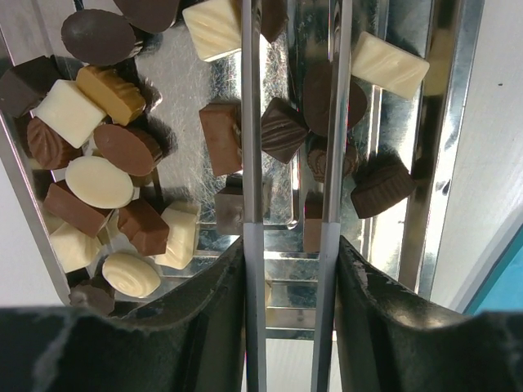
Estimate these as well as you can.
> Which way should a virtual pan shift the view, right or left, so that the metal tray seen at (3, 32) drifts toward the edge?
right
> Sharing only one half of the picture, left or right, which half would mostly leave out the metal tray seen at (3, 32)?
right
